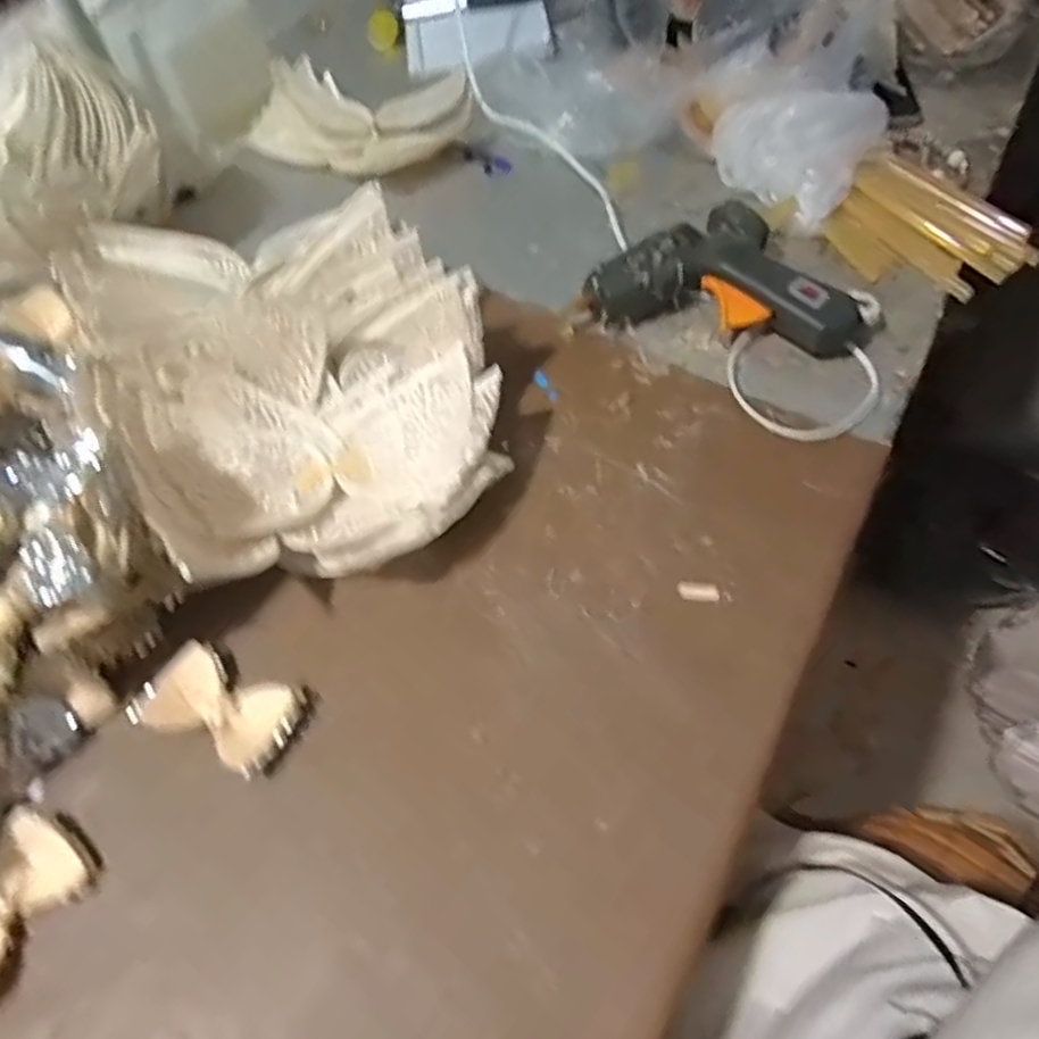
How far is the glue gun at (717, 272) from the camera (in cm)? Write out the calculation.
Endpoints: (584, 281), (874, 326)
Real size ≈ 23.4 cm
Apparent size = √((874 − 584)² + (326 − 281)²) = 293 px
Focal length ≈ 720 px
Depth = focal length × real size ÷ apparent size = 720 × 23.4 ÷ 293 = 57.5 cm
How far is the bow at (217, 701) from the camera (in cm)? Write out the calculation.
Endpoints: (154, 675), (291, 742)
Real size ≈ 8.9 cm
Apparent size = √((291 − 154)² + (742 − 675)²) = 153 px
Depth = focal length × real size ÷ apparent size = 720 × 8.9 ÷ 153 = 41.9 cm
